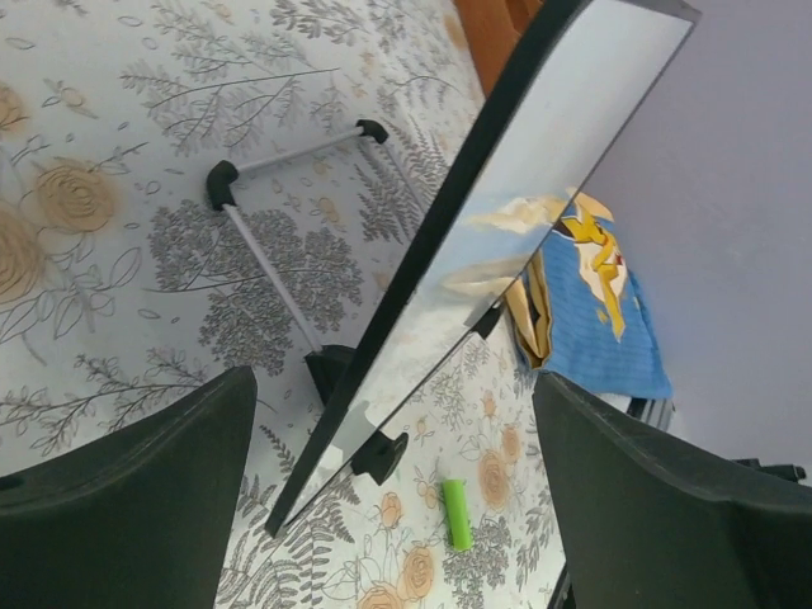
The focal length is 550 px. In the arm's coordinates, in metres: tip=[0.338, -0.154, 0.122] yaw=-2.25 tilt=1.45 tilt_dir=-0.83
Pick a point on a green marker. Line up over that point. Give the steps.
Green marker: pixel (452, 485)
Going straight down, the gripper lands at: (368, 387)
Error right in the picture ≈ 0.176 m
Error up in the picture ≈ 0.012 m, after correcting for the viewing angle (in raw pixels, the point is below the landing spot)
Picture right, in the arm's axes = (cos(yaw), sin(yaw)) = (cos(-2.25), sin(-2.25)) = (-0.628, -0.778)
Picture up, in the arm's axes = (-sin(yaw), cos(yaw)) = (0.778, -0.628)
Move = error right × picture right + error up × picture up = 0.176 × (-0.628, -0.778) + 0.012 × (0.778, -0.628) = (-0.101, -0.144) m
Target = tip + move = (0.338, -0.154) + (-0.101, -0.144) = (0.237, -0.298) m
Length of the move = √((-0.101)² + (-0.144)²) = 0.176 m
Lined up to begin with (within 0.02 m)? 0.176 ≥ 0.02, so no
